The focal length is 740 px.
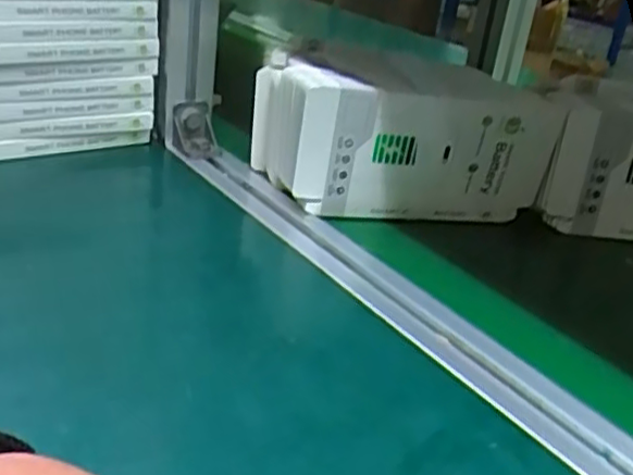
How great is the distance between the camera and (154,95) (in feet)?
1.881

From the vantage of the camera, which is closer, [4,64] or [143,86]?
[4,64]

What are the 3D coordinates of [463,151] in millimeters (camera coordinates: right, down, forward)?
(97, -56, 486)

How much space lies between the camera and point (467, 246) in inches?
20.88

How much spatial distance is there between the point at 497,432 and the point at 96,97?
385 millimetres

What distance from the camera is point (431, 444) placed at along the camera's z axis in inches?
11.79

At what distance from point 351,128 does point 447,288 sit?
117 mm

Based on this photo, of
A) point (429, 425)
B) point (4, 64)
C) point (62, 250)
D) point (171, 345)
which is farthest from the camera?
point (171, 345)

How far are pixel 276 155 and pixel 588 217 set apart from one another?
225mm

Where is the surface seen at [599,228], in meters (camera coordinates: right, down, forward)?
(0.200, -0.006, 0.523)

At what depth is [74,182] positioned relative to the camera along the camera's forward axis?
0.540 meters

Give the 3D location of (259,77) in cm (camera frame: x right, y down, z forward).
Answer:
(-4.2, -11.9, 54.8)

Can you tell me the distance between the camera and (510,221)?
20.73 inches

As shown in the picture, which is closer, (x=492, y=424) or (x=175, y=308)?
(x=492, y=424)

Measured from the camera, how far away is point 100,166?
0.552 metres

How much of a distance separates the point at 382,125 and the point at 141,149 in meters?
0.212

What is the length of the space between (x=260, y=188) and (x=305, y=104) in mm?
97

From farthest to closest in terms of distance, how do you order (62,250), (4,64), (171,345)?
(171,345) → (62,250) → (4,64)

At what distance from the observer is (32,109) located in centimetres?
51.8

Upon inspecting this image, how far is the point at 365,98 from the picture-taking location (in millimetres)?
458

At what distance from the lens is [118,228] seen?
0.567 metres

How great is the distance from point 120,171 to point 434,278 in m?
0.256
